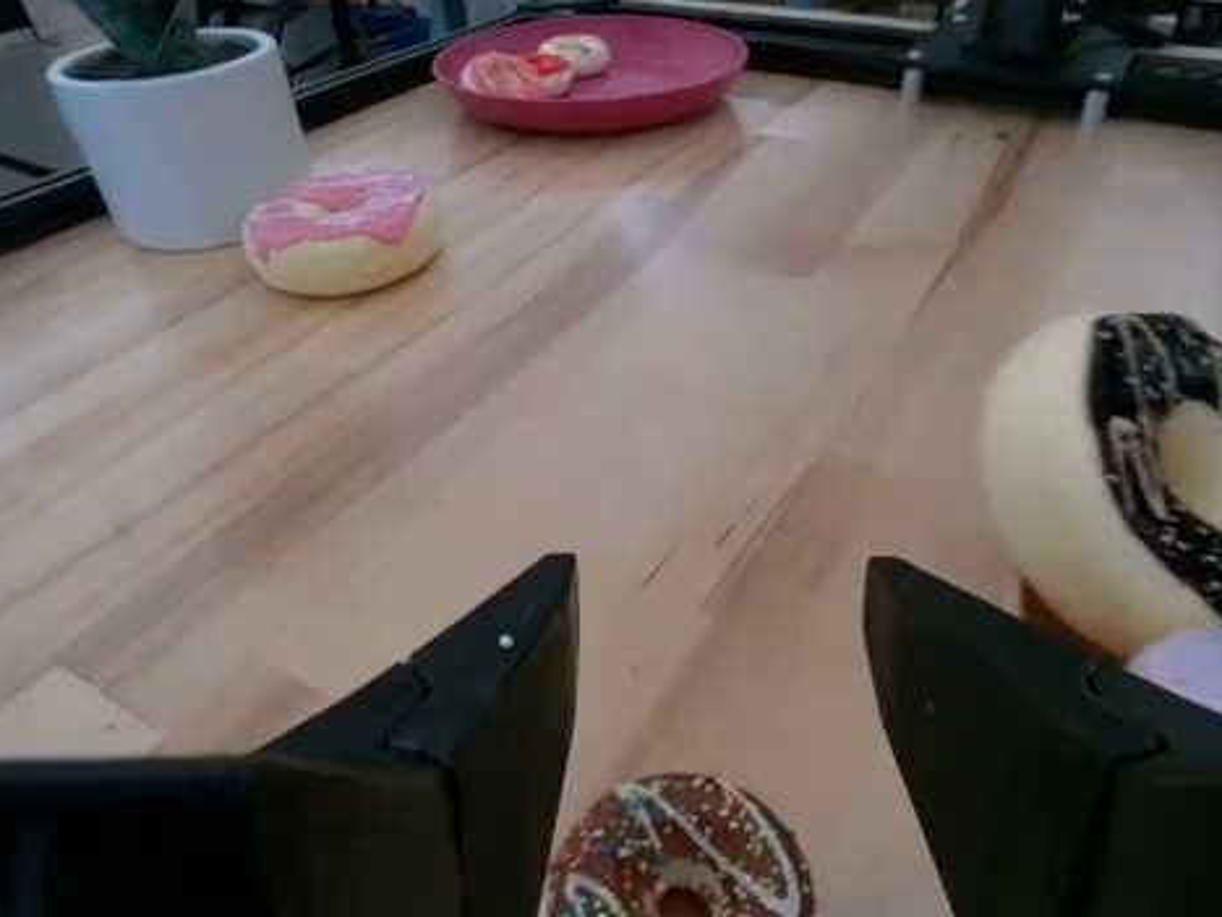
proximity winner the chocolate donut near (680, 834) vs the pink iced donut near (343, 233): the chocolate donut
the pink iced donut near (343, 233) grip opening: 7.8 cm
